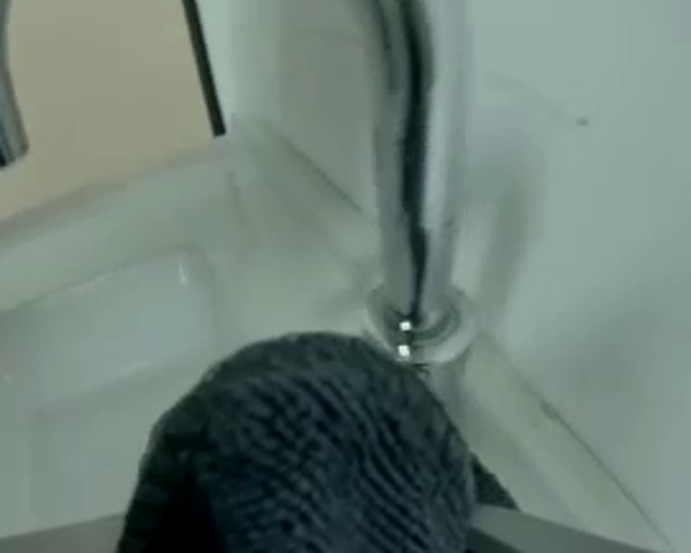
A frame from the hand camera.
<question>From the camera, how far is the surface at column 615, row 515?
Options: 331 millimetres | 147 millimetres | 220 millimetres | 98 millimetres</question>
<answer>147 millimetres</answer>
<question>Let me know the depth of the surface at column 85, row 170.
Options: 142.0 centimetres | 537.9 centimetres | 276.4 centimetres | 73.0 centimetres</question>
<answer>73.0 centimetres</answer>
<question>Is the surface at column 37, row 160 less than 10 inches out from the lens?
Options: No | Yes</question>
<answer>No</answer>
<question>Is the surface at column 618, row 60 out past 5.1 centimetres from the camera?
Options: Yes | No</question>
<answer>Yes</answer>
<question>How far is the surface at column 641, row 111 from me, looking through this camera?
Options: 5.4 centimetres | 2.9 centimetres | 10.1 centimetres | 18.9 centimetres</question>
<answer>10.1 centimetres</answer>
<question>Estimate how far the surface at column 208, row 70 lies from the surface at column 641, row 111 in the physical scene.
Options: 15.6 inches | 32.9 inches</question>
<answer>32.9 inches</answer>
